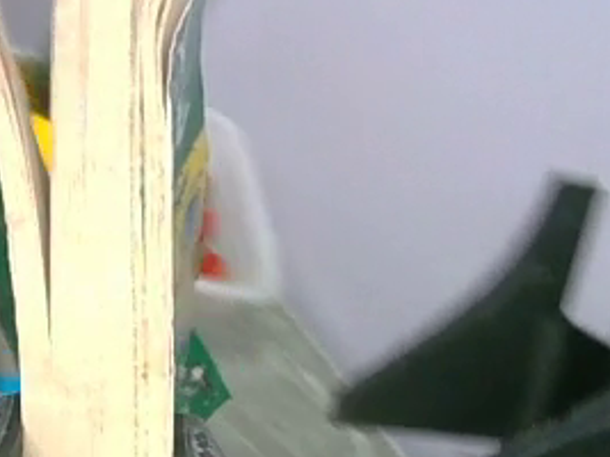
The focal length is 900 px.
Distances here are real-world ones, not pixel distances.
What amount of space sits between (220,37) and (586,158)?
1.393 ft

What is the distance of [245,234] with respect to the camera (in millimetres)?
847

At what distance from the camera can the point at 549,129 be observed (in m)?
0.811

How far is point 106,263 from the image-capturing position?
14.2 centimetres

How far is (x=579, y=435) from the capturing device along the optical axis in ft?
0.773

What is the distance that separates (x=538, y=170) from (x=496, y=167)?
0.037 meters

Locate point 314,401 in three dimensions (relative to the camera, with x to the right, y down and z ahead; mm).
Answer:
(8, 169, 878)

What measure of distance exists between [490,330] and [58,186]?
0.212m

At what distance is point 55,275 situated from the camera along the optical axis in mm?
142

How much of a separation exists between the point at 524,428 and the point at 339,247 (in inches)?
24.69

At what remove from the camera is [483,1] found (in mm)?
831

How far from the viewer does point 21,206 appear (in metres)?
0.148

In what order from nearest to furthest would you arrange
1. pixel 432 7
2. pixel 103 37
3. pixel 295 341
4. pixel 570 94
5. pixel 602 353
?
pixel 103 37
pixel 602 353
pixel 570 94
pixel 432 7
pixel 295 341

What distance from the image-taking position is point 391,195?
0.913 metres

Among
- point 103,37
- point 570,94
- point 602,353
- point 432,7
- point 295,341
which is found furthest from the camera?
point 295,341

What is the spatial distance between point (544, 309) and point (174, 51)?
208 mm

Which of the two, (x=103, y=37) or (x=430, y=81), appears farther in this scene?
(x=430, y=81)

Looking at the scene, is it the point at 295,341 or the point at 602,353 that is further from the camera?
the point at 295,341

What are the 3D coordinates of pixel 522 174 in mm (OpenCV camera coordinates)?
(185, -44, 831)

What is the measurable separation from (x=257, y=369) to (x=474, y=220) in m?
0.244

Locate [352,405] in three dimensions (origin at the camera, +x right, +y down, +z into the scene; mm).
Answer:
(17, 63, 320)

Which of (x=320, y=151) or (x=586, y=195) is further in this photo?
(x=320, y=151)

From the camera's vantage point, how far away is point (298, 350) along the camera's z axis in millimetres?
919
